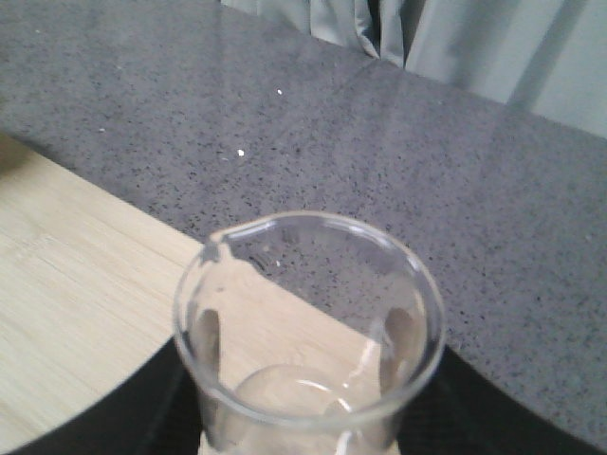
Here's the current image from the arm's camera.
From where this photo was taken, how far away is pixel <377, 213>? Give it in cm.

28.6

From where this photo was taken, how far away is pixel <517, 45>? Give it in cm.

42.6

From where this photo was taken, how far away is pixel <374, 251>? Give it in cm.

10.5

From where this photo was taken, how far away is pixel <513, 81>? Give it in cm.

44.2

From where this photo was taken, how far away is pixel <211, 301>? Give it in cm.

9.8

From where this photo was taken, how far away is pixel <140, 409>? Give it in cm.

7.3

